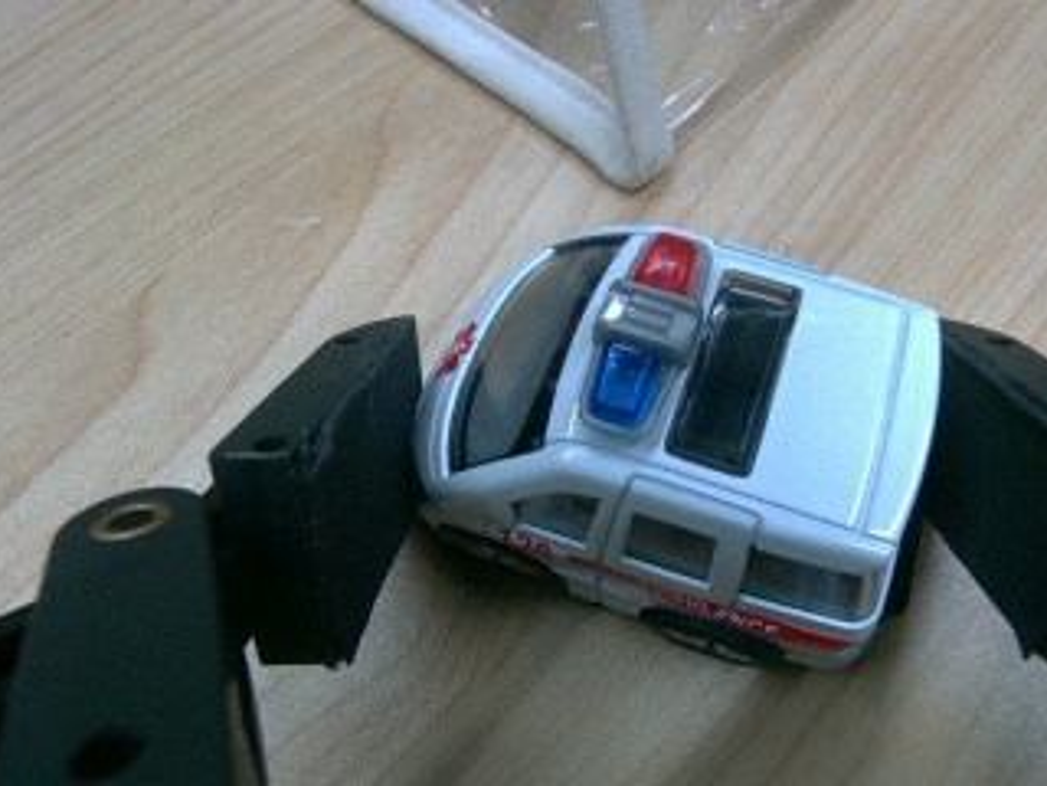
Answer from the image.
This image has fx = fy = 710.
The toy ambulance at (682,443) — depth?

Looks like 0.077 meters.

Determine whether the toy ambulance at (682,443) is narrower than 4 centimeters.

No

